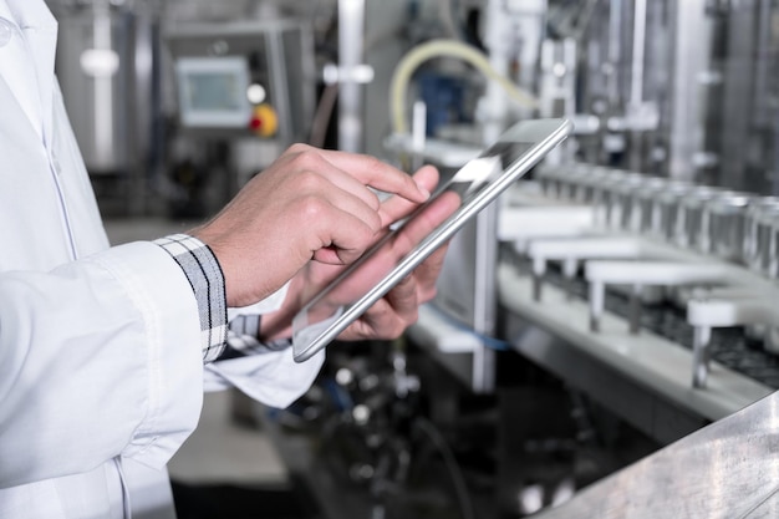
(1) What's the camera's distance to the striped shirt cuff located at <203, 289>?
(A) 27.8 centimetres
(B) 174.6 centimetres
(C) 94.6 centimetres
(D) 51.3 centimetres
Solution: C
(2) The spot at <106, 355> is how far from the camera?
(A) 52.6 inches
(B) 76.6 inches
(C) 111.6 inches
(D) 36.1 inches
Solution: D
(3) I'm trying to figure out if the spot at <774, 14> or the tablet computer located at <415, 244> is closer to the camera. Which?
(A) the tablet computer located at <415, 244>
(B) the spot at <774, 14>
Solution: A
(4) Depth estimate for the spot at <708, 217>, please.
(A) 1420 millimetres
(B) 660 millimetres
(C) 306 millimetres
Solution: A
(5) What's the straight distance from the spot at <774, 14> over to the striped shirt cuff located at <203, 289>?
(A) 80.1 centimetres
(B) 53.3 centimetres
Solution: A
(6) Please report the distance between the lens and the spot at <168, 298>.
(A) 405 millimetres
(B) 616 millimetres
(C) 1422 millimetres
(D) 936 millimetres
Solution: D
